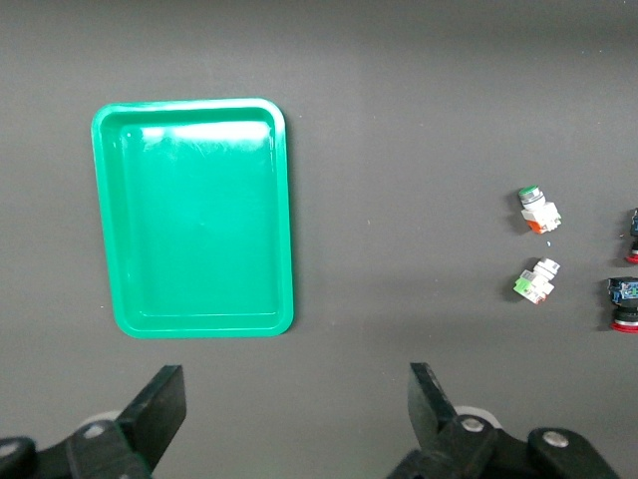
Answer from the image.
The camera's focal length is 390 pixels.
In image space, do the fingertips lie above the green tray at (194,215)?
No
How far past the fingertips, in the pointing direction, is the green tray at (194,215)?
40.7 centimeters
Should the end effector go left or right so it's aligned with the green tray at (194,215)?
Left
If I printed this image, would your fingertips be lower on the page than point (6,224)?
Yes
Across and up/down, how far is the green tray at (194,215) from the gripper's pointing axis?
Left by 17.6 centimeters, up by 6.9 centimeters
